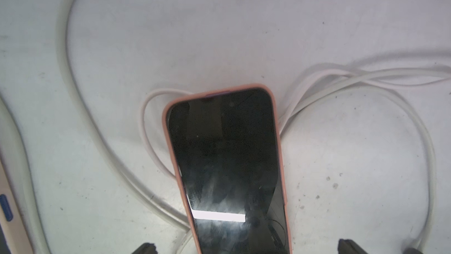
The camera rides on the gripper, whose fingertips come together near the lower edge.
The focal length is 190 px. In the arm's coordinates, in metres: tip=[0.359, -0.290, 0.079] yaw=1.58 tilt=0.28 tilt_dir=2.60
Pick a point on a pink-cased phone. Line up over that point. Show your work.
Pink-cased phone: pixel (20, 242)
Going straight down, the gripper lands at: (229, 204)
Error right in the picture ≈ -0.153 m
Error up in the picture ≈ -0.026 m
Picture right, in the arm's axes = (cos(yaw), sin(yaw)) = (cos(1.58), sin(1.58)) = (-0.009, 1.000)
Picture up, in the arm's axes = (-sin(yaw), cos(yaw)) = (-1.000, -0.009)
Move = error right * picture right + error up * picture up = -0.153 * (-0.009, 1.000) + (-0.026) * (-1.000, -0.009) = (0.027, -0.153) m
New position = tip + move = (0.359, -0.290) + (0.027, -0.153) = (0.386, -0.443) m
Length of the move = sqrt(0.027^2 + (-0.153)^2) = 0.155 m
Lined up to begin with (within 0.02 m)? 0.155 >= 0.02, so no
